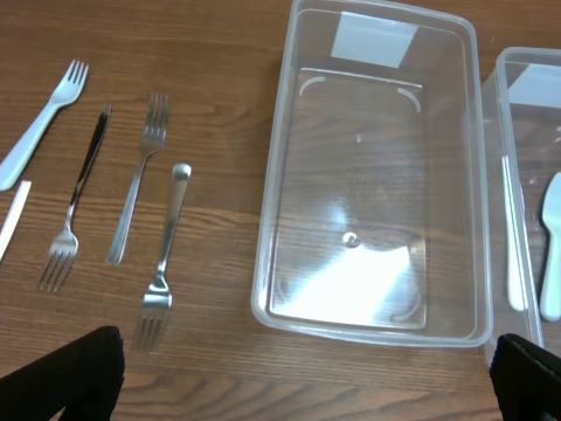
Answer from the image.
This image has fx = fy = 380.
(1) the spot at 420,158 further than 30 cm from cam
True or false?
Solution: True
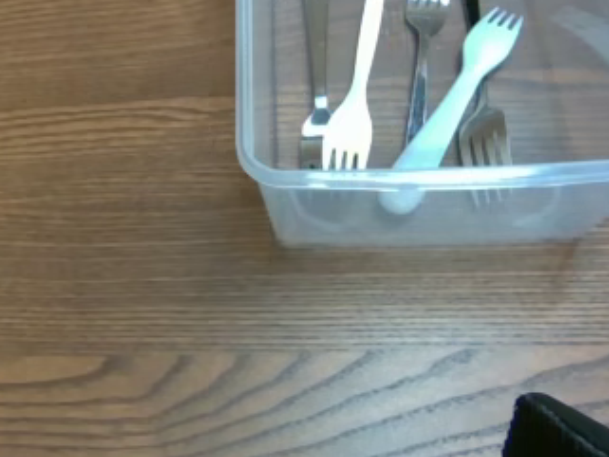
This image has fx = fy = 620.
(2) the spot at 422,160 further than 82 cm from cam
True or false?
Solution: False
